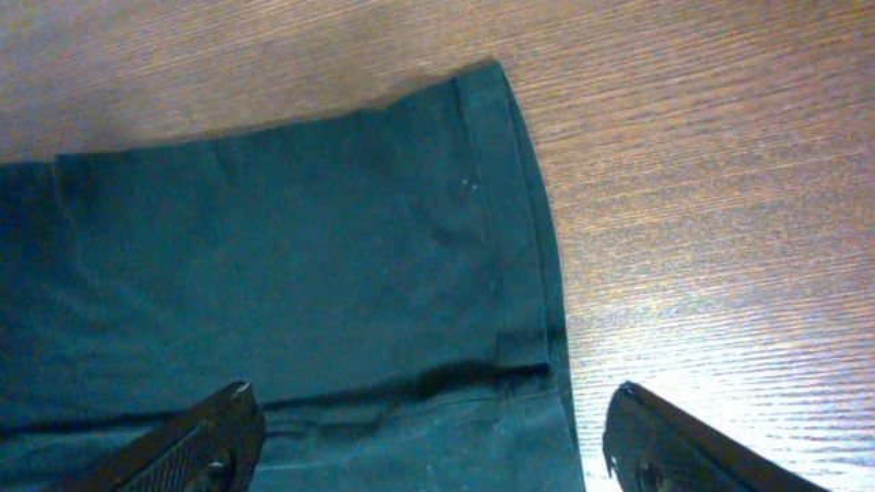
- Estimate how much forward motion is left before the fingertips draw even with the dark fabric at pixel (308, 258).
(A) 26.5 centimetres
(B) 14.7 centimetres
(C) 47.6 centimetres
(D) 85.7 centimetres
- (B) 14.7 centimetres
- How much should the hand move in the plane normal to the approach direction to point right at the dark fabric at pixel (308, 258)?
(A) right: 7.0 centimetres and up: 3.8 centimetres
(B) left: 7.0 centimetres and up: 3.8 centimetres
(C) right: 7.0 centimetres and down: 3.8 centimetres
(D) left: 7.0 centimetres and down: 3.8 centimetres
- (D) left: 7.0 centimetres and down: 3.8 centimetres
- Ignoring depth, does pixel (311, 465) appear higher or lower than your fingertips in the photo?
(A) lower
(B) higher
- (A) lower
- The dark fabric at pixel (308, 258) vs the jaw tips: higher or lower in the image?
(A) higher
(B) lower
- (A) higher
